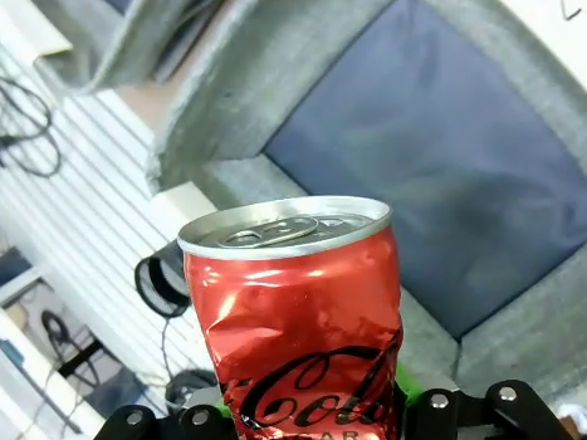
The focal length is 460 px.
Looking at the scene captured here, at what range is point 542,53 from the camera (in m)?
0.221

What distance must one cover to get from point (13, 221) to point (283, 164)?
673mm

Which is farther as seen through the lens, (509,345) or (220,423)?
(509,345)

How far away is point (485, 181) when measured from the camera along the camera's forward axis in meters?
0.288

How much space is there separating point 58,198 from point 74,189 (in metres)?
0.049

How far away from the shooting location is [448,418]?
0.305ft

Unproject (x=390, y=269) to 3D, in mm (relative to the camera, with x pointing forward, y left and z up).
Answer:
(105, -23, -12)

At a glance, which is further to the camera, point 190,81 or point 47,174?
point 47,174

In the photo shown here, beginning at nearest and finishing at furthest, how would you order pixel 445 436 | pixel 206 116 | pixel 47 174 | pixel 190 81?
pixel 445 436, pixel 190 81, pixel 206 116, pixel 47 174

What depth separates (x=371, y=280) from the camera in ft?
0.331

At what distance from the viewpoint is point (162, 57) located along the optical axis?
0.333 meters

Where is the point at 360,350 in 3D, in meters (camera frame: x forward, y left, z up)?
(0.102, -0.015, -0.030)

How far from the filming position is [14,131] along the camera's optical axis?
0.677 meters

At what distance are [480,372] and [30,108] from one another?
723 millimetres

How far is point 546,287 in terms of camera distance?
0.291 m

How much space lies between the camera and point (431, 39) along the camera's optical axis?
27.3 centimetres

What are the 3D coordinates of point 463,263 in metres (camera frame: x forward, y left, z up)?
(0.312, -0.122, -0.030)

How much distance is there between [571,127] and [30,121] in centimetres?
73.7

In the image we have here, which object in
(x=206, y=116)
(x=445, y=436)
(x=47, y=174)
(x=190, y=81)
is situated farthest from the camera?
(x=47, y=174)

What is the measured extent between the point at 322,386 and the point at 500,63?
0.242 m

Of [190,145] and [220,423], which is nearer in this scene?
[220,423]

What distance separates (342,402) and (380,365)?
1.3 cm

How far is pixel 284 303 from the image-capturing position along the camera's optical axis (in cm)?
9.7
